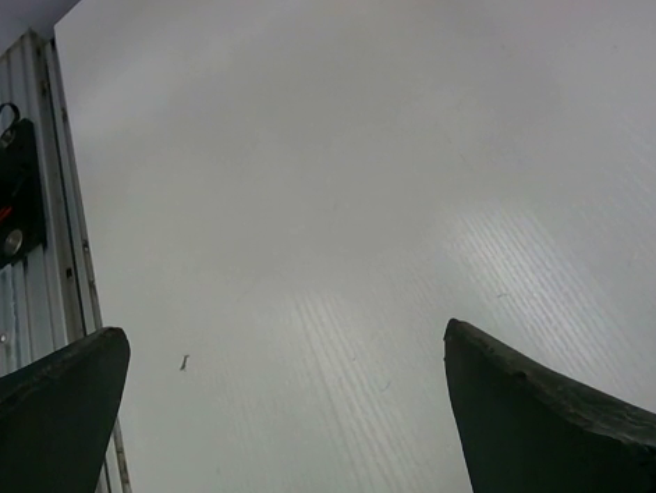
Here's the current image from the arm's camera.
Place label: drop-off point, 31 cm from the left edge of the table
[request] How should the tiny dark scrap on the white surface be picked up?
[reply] Lower the fingertips gently to the surface and pinch it lightly, without scraping the surface.
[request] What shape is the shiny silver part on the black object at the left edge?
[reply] Round
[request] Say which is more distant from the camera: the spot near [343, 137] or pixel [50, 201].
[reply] pixel [50, 201]
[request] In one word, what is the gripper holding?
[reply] Nothing
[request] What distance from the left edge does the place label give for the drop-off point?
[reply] 31 cm
